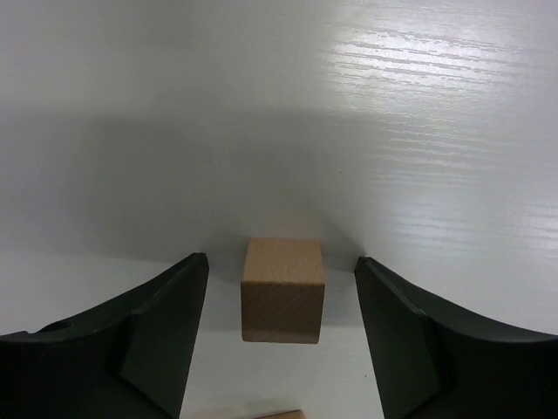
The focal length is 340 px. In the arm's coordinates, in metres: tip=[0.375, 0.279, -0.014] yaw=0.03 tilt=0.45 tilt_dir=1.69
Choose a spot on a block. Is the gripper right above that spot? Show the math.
Block: at (283, 279)
Going straight down, the gripper lands at: (278, 263)
Error right in the picture: about 0.003 m
Error up in the picture: about 0.010 m (measured parallel to the ground, though from here the point appears below the landing spot)
Picture right, in the arm's axes = (cos(yaw), sin(yaw)) = (cos(0.03), sin(0.03)) = (1.000, 0.030)
Picture up, in the arm's axes = (-sin(yaw), cos(yaw)) = (-0.030, 1.000)
Move = error right * picture right + error up * picture up = 0.003 * (1.000, 0.030) + 0.010 * (-0.030, 1.000) = (0.003, 0.010) m
Target = tip + move = (0.375, 0.279) + (0.003, 0.010) = (0.378, 0.289) m
Distance to move = sqrt(0.003^2 + 0.010^2) = 0.010 m
Lined up (within 0.02 m)? 0.010 < 0.02, so yes
